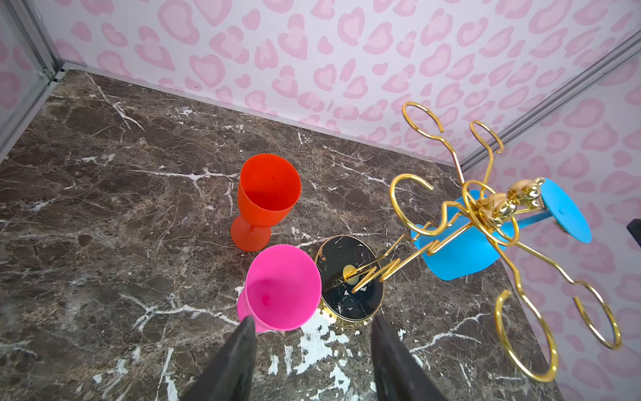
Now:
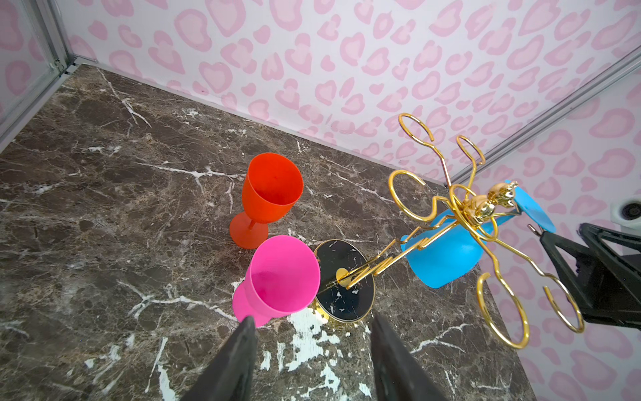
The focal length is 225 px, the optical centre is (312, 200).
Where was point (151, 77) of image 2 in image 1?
[141, 77]
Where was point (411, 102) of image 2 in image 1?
[419, 80]
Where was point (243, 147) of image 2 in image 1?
[241, 144]
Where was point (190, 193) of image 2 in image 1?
[188, 198]
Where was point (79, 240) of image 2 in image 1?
[79, 255]
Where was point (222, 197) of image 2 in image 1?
[222, 199]
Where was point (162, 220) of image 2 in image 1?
[161, 228]
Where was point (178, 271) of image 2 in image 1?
[180, 279]
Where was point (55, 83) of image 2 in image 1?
[45, 92]
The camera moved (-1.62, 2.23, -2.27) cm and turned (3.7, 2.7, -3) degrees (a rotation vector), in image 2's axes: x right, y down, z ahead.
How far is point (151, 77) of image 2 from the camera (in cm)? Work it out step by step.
Match in image 1: (141, 77)
Lens distortion: small, but non-square pixels can throw off triangulation
Estimated depth ~ 52.4 cm
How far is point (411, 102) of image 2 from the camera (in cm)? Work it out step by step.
Match in image 1: (419, 80)
Lens distortion: small, but non-square pixels can throw off triangulation
Estimated depth ~ 62.8 cm
